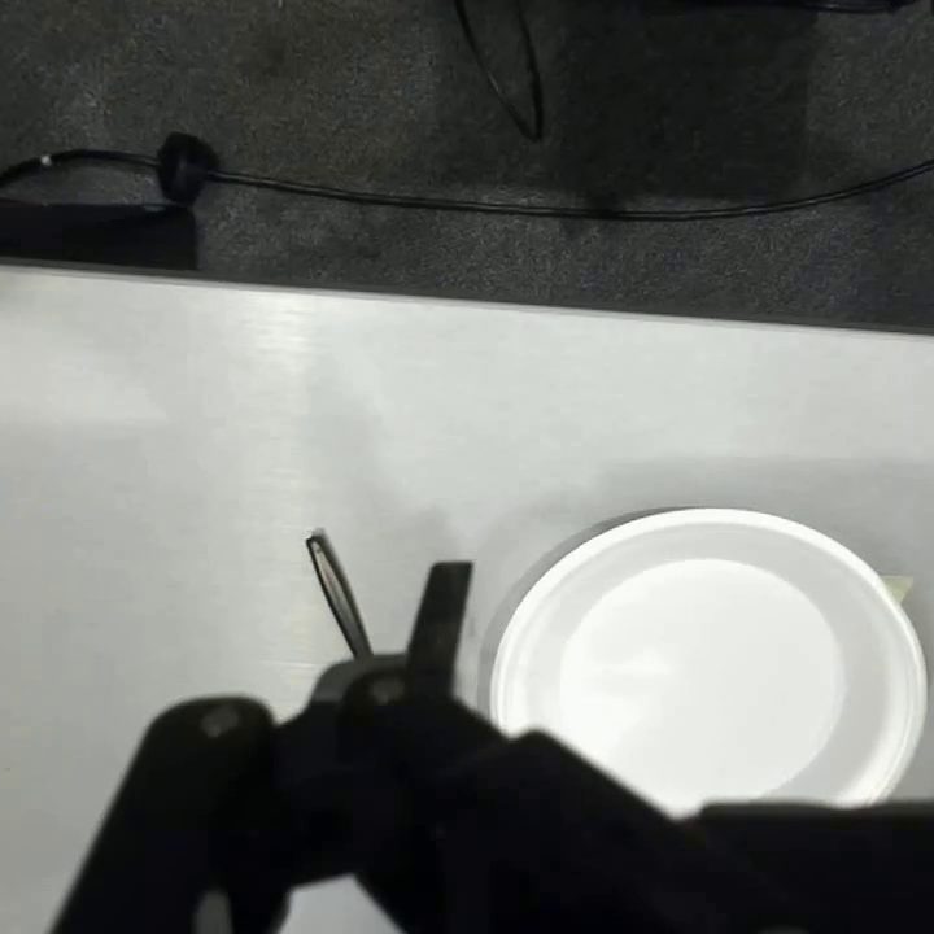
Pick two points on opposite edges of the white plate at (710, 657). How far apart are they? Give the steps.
Actual span ≈ 21.9 cm
Opposite edges: (493, 670), (920, 650)
Span in pixels = √((920 - 493)² + (670 - 650)²) = 427 px
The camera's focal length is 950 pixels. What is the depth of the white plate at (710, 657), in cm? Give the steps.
Depth = focal length · actual span / span in pixels = 950 · 21.9 / 427 = 48.7 cm
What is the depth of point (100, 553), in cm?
50.9
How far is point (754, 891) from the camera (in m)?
0.075
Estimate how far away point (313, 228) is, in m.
1.228
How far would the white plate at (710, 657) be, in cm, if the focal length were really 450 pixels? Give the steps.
Depth = focal length · actual span / span in pixels = 450 · 21.9 / 427 = 23.1 cm
